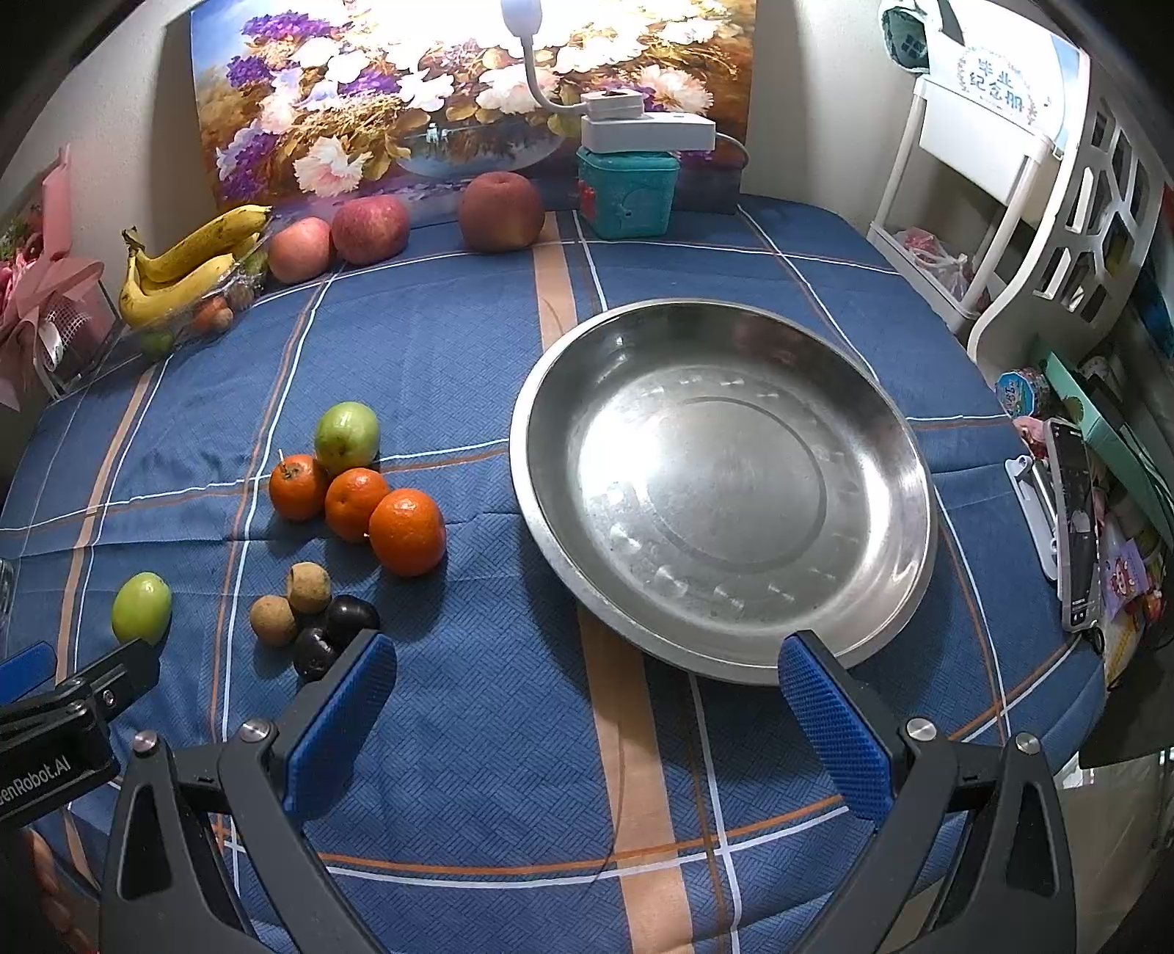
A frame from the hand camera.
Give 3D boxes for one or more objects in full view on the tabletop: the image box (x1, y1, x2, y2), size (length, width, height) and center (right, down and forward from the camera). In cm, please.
1. brown longan: [249, 595, 297, 647]; [2.4, 2.3, 2.0]; [-15.0, 6.8, 17.3] cm
2. brown longan: [286, 562, 332, 615]; [2.1, 2.1, 1.9]; [-13.3, 5.3, 18.3] cm

